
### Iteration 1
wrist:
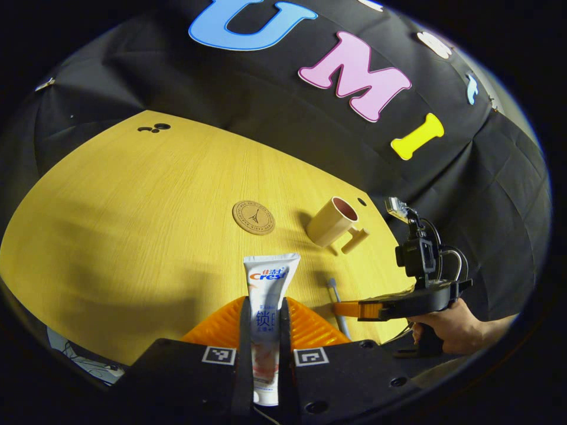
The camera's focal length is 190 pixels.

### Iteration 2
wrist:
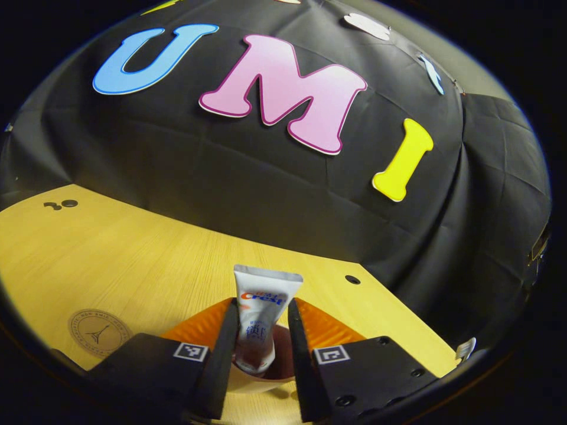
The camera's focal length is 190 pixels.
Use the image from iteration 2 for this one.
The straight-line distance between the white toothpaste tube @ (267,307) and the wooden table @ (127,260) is 11.9 in.
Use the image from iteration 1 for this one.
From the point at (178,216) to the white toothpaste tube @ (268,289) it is 9.5 in.

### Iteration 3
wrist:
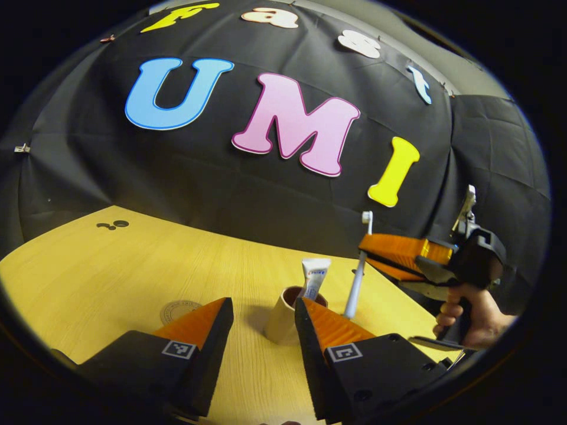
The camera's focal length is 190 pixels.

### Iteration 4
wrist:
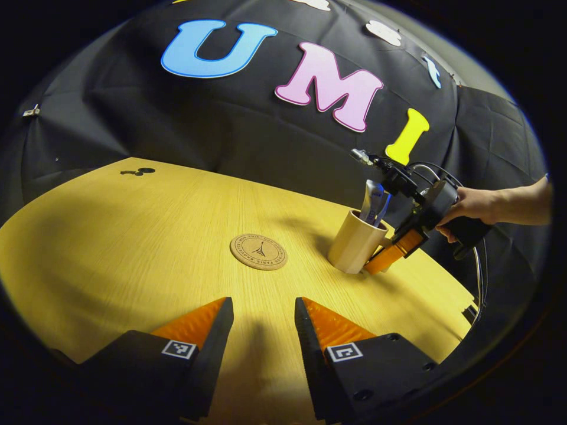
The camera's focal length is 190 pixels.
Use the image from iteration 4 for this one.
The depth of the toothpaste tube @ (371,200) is 11.9 in.
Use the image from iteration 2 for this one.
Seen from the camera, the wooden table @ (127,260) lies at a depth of 9.6 in.
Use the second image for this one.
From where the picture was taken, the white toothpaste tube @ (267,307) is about 4.4 in away.
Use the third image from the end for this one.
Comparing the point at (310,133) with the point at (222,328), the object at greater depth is the point at (310,133).
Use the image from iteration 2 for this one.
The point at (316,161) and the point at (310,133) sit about 3.2 in from each other.
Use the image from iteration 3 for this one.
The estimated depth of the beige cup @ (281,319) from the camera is 9.6 in.
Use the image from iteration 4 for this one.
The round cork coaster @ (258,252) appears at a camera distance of 11.2 in.
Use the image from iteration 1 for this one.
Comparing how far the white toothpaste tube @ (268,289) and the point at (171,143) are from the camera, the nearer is the white toothpaste tube @ (268,289).
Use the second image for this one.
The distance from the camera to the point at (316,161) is 17.3 in.
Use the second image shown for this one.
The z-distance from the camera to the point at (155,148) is 13.7 in.
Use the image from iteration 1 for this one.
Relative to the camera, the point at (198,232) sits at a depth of 11.4 in.
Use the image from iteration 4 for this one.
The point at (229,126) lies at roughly 19.9 in from the camera.
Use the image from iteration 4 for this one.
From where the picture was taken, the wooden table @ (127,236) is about 7.4 in away.
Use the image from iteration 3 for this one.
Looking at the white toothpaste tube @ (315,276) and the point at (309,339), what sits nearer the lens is the point at (309,339).
